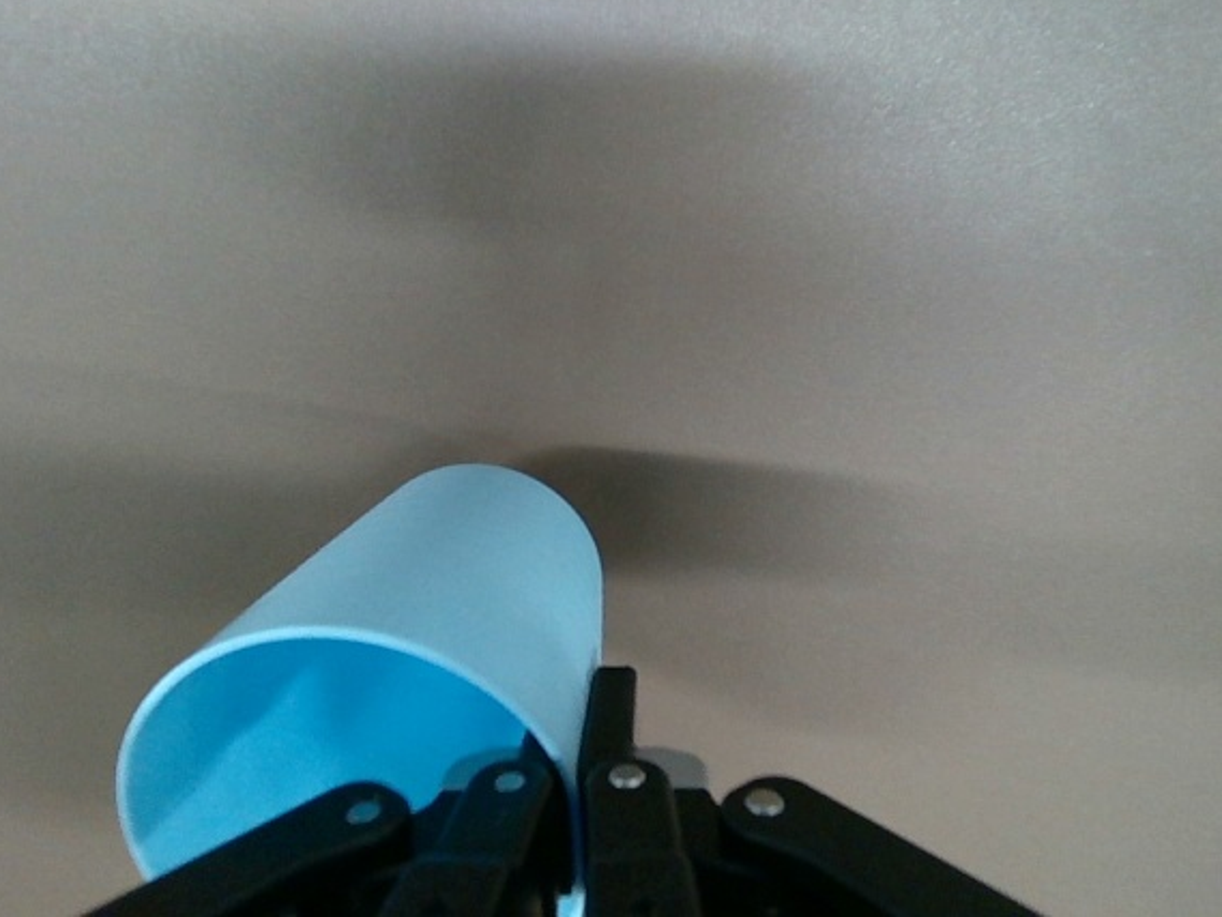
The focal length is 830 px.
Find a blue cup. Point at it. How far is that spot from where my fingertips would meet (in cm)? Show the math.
Where the fingertips would meet: at (590, 707), depth ≈ 16.4 cm
Blue cup: at (437, 636), depth ≈ 12.5 cm
Ahead = object depth - fingertip depth = 12.5 - 16.4 = -3.9 cm
Right of the fingertips ≈ -2.0 cm
Down from the fingertips ≈ -2.5 cm
Total distance = √(ahead² + right² + down²) = √((-3.9)² + (-2.0)² + (-2.5)²) = 5.0 cm
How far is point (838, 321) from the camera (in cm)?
19.4
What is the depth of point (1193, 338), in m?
0.187
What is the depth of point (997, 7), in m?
0.168
